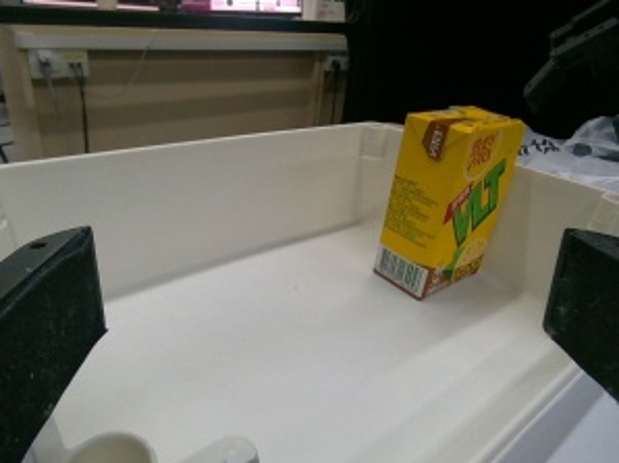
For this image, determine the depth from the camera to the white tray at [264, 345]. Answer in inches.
approx. 9.5 in
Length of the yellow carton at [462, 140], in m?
approx. 0.122 m
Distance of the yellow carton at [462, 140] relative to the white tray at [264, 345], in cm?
approx. 15.1 cm
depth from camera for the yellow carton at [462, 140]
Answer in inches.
approx. 9.4 in
